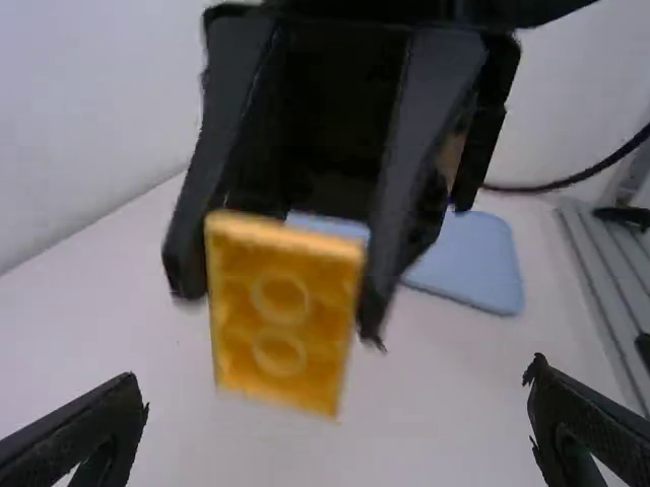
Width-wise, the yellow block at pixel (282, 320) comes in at 2.9 cm.
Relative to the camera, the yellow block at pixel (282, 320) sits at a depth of 7.6 cm.
